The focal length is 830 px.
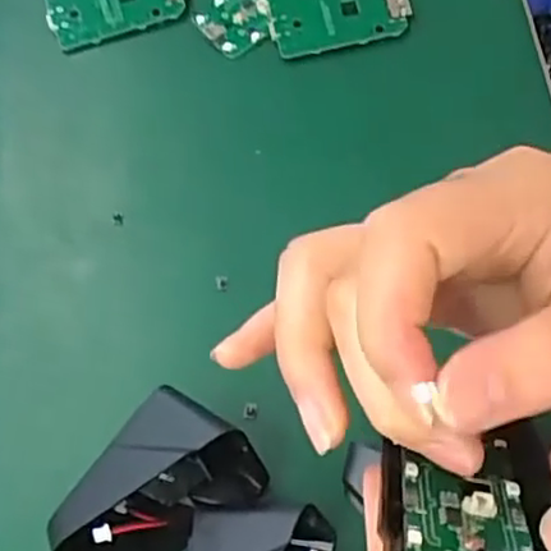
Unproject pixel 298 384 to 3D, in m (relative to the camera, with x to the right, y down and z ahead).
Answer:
(0.006, 0.027, 0.203)

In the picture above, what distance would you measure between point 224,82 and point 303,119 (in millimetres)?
40

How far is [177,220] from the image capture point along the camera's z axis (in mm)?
356

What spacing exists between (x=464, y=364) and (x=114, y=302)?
0.20 meters

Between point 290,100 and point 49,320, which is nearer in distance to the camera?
point 49,320

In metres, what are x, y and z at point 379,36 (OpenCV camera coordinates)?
(0.048, -0.108, 0.390)

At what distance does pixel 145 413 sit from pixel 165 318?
0.217ft

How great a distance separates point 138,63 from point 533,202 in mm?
246

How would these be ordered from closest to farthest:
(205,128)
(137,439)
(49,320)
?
(137,439) → (49,320) → (205,128)

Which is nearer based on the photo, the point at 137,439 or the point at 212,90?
the point at 137,439

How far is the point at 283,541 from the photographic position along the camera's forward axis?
24.3 centimetres

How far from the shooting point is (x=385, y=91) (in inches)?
15.06

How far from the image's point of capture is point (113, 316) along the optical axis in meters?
0.34

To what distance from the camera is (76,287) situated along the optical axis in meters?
0.34

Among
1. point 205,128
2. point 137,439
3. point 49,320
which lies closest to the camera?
point 137,439

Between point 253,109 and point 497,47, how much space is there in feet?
0.38

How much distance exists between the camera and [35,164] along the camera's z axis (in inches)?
14.40

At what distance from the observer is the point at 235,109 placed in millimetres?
378

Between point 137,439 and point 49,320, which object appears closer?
point 137,439

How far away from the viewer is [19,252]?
1.150 feet

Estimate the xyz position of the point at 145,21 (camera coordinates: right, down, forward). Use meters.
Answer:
(-0.059, -0.116, 0.402)

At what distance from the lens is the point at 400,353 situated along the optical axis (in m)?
0.17

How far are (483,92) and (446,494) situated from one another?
23.5 cm
